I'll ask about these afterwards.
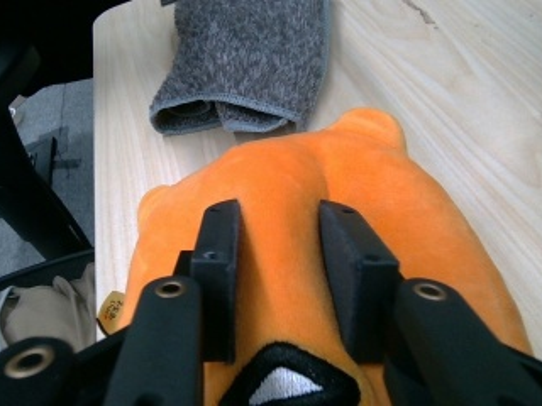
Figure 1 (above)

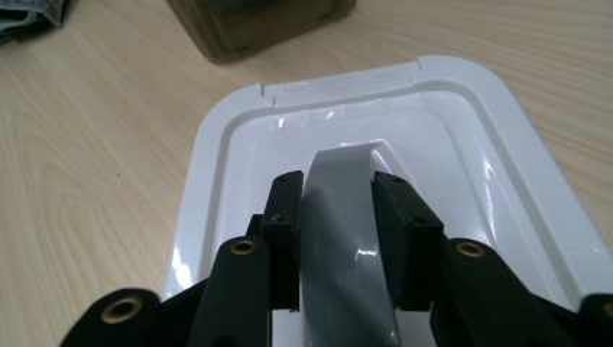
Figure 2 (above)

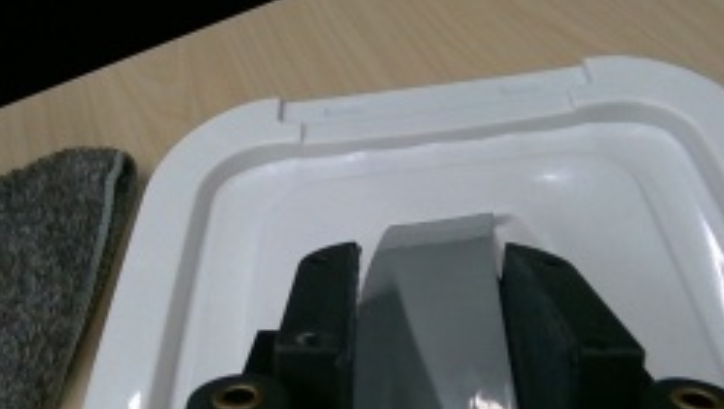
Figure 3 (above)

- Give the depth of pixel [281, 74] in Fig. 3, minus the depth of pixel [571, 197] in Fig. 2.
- 29.8 centimeters
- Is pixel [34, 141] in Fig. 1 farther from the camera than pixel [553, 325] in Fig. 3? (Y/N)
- Y
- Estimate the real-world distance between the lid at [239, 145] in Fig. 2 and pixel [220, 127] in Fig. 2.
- 1.5 centimeters
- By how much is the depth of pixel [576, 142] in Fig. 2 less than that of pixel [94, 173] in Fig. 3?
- 20.3 centimeters
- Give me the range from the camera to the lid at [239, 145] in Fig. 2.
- 17.7 centimeters
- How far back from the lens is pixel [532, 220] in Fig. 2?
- 13.2 centimeters
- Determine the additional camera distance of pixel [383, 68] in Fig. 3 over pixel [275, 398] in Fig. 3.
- 34.9 centimeters
